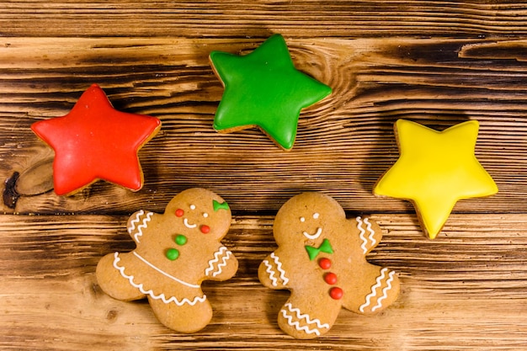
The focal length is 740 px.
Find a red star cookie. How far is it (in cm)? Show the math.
Position in the image: (97, 143)
Endpoints: (53, 148), (156, 133)
Apparent size = sqrt((156 - 53)^2 + (148 - 133)^2) = 104 px
Actual size: about 6.5 cm
Depth = focal length * actual size / apparent size = 740 * 6.5 / 104 = 46.2 cm
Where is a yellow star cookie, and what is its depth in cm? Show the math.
Position in the image: (435, 171)
Endpoints: (375, 194), (478, 128)
Apparent size = sqrt((478 - 375)^2 + (194 - 128)^2) = 122 px
Actual size: about 7.7 cm
Depth = focal length * actual size / apparent size = 740 * 7.7 / 122 = 46.7 cm
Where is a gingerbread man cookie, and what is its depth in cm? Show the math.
Position in the image: (324, 265)
Endpoints: (300, 194), (332, 324)
Apparent size = sqrt((332 - 300)^2 + (324 - 194)^2) = 134 px
Actual size: about 8.4 cm
Depth = focal length * actual size / apparent size = 740 * 8.4 / 134 = 46.4 cm
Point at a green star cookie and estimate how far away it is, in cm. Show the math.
Position in the image: (264, 91)
Endpoints: (212, 67), (307, 106)
Apparent size = sqrt((307 - 212)^2 + (106 - 67)^2) = 103 px
Actual size: about 6.5 cm
Depth = focal length * actual size / apparent size = 740 * 6.5 / 103 = 46.7 cm
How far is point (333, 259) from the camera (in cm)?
47.0
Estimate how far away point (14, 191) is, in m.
0.493
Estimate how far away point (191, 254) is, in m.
0.471
